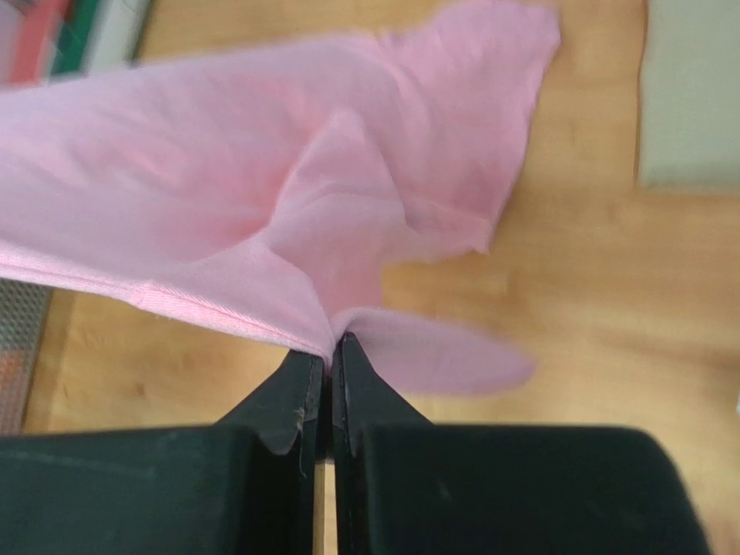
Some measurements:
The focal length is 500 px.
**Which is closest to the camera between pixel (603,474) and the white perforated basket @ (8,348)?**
Pixel (603,474).

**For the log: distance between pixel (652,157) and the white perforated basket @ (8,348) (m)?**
0.750 m.

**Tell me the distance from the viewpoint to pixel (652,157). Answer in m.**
0.420 m.

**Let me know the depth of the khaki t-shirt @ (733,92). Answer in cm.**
40.0 cm.

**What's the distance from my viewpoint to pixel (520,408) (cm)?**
44.6 cm.

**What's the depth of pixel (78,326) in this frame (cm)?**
63.5 cm.

